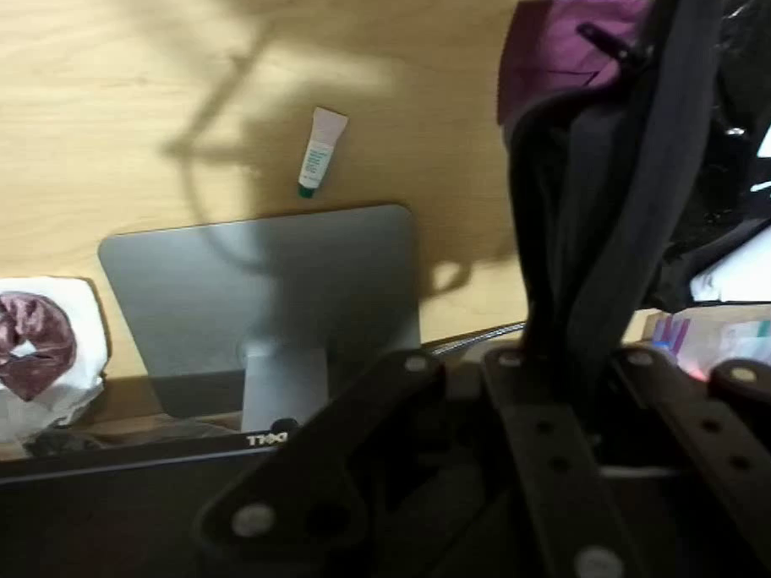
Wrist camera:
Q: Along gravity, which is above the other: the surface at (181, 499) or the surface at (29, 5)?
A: the surface at (181, 499)
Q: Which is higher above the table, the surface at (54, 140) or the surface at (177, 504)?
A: the surface at (177, 504)
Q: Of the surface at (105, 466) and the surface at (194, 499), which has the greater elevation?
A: the surface at (194, 499)
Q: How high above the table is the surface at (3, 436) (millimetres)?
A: 18 millimeters
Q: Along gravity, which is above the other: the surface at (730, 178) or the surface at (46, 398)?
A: the surface at (730, 178)
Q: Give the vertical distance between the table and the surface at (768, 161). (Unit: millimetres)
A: 38 millimeters
